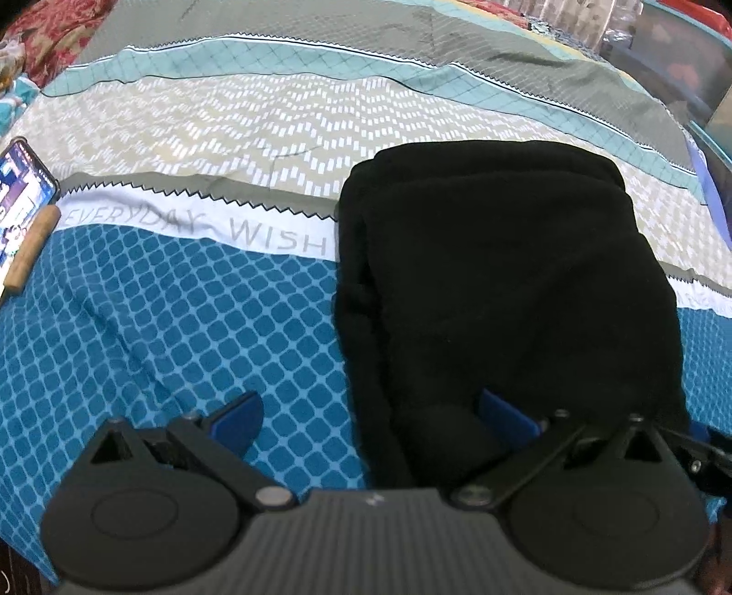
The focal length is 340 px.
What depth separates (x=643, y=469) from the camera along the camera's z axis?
5.5cm

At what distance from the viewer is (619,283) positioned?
0.504 feet

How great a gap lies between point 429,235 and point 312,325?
8.5cm

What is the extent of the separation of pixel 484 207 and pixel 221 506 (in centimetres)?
19.3

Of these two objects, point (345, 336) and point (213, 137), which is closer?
point (345, 336)

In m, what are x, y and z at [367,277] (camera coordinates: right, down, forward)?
(-0.003, -0.023, 0.209)

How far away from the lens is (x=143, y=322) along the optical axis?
0.574 ft

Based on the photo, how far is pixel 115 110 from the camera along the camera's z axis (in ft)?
1.006

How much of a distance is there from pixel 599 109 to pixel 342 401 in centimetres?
72.9

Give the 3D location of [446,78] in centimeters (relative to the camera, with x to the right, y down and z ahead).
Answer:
(11.8, -37.6, 44.5)

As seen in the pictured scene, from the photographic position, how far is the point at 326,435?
0.169m

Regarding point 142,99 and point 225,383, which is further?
point 142,99

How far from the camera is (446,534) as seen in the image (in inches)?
1.94

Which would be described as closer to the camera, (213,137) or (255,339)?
(255,339)

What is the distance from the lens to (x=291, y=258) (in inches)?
8.80

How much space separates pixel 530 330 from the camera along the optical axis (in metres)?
0.164

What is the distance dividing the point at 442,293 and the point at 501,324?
3.5 cm

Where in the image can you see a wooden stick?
[34,247]
